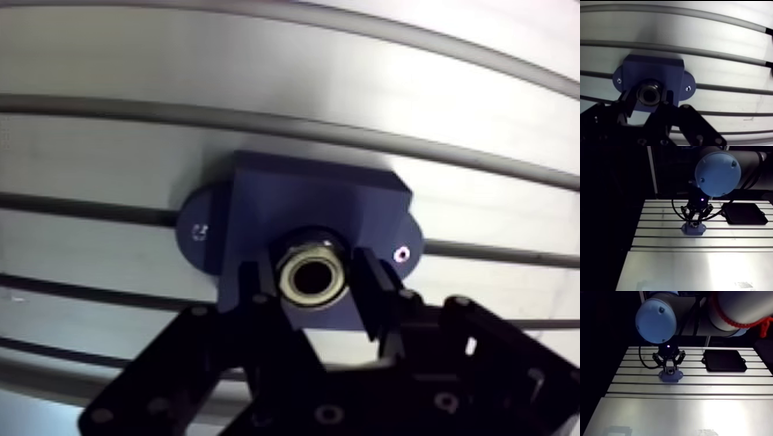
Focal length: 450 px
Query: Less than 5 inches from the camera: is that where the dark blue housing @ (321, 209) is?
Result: no
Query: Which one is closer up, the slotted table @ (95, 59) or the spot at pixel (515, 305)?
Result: slotted table @ (95, 59)
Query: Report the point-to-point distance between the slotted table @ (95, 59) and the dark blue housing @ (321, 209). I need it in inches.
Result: 4.5
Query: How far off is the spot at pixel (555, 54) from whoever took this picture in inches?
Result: 7.3
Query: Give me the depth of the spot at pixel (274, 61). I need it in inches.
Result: 6.9
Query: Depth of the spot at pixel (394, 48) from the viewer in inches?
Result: 7.0
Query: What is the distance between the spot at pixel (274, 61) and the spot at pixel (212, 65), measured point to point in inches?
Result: 1.0
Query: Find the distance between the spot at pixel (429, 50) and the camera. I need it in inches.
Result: 7.2
